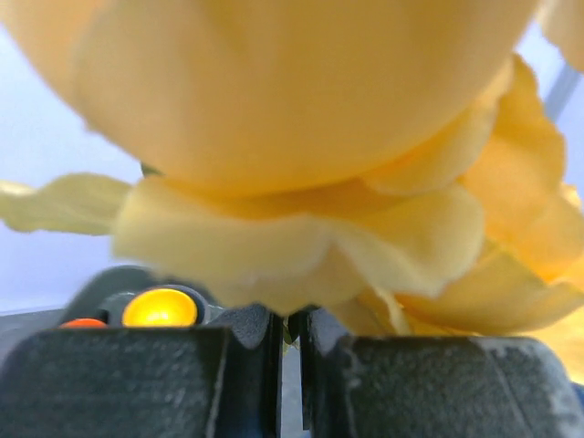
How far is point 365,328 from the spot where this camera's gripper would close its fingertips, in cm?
7.2

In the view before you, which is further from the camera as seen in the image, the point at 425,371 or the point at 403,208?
the point at 403,208

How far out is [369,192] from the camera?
0.240 ft

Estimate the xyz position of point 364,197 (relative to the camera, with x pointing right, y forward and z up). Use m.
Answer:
(0.014, 0.073, 0.005)

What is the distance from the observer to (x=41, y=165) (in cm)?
53.5

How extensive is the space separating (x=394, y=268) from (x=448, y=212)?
0.050 ft

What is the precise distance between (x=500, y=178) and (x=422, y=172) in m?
0.016

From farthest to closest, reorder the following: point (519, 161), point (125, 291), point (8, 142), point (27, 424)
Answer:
point (125, 291) → point (8, 142) → point (519, 161) → point (27, 424)

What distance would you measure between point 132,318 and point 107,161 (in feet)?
0.850

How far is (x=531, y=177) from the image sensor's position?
0.070 m

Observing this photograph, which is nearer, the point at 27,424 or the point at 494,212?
the point at 27,424

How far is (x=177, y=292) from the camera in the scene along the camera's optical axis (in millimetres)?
636

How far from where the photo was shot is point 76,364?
32mm

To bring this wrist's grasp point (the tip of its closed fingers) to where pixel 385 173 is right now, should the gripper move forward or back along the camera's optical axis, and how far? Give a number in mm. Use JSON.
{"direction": "back", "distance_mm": 77}

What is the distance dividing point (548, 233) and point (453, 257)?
21mm

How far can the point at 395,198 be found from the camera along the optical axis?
0.072 meters

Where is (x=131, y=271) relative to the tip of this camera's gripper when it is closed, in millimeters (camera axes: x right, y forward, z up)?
(-317, 537, -80)

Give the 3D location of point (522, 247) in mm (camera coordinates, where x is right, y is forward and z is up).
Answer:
(46, 72, -6)

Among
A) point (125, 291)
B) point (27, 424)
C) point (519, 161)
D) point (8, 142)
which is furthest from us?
point (125, 291)

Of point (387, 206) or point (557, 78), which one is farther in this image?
point (557, 78)

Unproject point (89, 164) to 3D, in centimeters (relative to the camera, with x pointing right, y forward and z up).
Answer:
(-32.5, 55.6, 8.7)

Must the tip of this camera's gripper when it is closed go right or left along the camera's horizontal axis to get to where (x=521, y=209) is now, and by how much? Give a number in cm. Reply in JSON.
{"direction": "right", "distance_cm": 4.6}

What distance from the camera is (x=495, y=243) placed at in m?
0.072

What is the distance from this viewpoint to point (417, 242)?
0.230 feet

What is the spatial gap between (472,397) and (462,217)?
0.046 metres

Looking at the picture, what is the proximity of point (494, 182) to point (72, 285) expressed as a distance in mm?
777

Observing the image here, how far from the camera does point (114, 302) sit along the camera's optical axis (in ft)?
2.180
